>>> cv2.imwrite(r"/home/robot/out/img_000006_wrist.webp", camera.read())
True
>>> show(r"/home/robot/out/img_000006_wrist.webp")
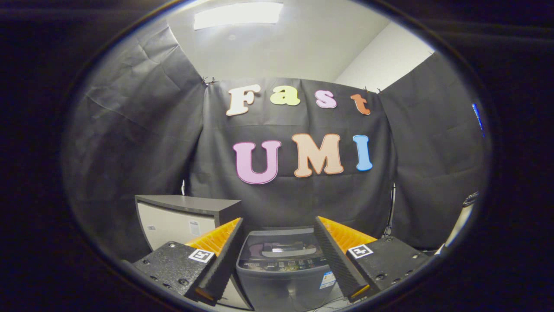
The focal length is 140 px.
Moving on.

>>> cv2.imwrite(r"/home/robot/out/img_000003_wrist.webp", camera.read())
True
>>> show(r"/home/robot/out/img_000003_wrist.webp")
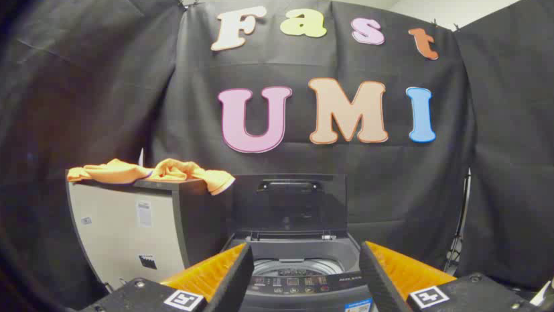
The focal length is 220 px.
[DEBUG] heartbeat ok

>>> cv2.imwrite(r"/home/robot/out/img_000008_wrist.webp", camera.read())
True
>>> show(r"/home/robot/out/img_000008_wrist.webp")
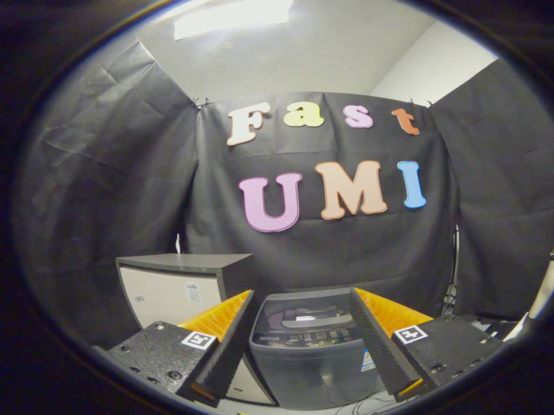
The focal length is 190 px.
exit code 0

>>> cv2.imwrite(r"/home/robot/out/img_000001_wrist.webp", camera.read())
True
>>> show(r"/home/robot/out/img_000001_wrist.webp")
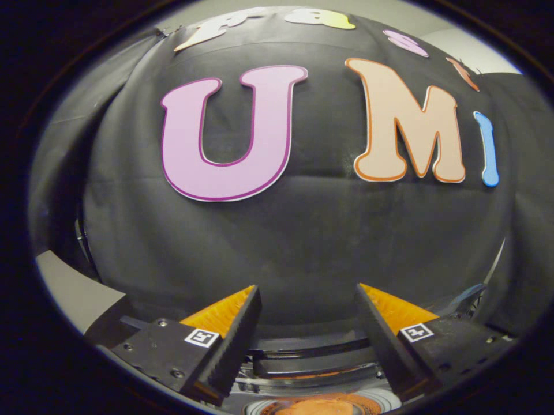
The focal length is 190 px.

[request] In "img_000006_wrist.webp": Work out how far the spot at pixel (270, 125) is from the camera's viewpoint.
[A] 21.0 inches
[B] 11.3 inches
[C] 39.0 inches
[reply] C
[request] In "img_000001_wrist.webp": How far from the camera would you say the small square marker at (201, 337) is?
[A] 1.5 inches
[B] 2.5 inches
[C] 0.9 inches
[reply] B
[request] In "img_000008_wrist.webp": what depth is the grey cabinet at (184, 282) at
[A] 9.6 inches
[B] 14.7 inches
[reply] B
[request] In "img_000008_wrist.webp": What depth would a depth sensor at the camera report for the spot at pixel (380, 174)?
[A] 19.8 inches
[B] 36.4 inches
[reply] B
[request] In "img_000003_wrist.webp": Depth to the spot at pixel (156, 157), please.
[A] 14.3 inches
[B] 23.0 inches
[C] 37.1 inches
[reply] C
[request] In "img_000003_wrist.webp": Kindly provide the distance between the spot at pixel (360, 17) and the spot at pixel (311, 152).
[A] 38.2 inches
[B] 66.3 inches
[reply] A
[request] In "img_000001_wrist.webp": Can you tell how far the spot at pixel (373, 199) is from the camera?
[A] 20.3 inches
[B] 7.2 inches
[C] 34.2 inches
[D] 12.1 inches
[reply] D
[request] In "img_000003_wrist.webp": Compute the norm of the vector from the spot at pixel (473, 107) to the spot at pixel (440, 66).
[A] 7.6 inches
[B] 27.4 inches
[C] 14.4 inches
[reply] C
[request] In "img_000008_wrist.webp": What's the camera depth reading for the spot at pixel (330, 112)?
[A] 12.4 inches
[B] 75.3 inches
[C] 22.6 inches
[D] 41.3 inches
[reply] D
